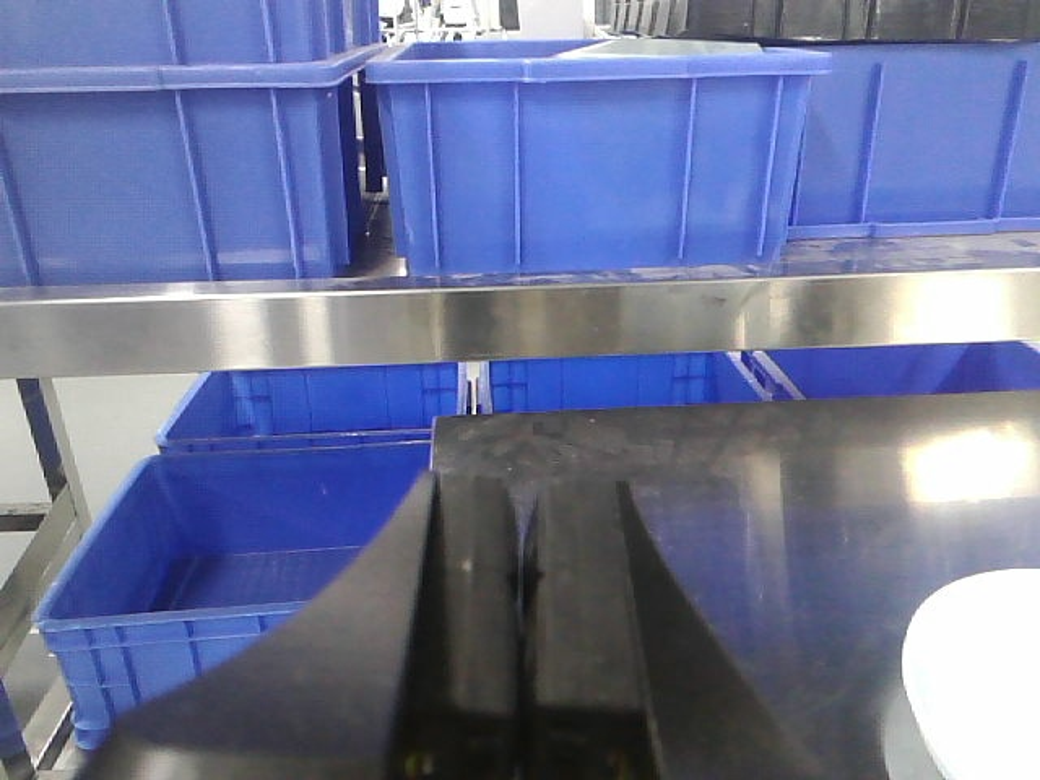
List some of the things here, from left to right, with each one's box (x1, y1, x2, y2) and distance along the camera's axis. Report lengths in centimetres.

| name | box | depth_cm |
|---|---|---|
| blue plastic bin | [0, 47, 379, 286] | 60.0 |
| stainless steel shelf | [0, 234, 1040, 377] | 60.7 |
| blue plastic bin | [36, 444, 429, 749] | 120.3 |
| blue plastic bin | [158, 364, 466, 452] | 153.1 |
| blue plastic bin | [366, 41, 829, 275] | 62.3 |
| blue plastic bin | [481, 353, 760, 413] | 141.5 |
| blue plastic bin | [769, 343, 1040, 398] | 115.6 |
| blue plastic bin | [791, 44, 1040, 239] | 73.7 |
| white round plate | [902, 569, 1040, 780] | 34.6 |

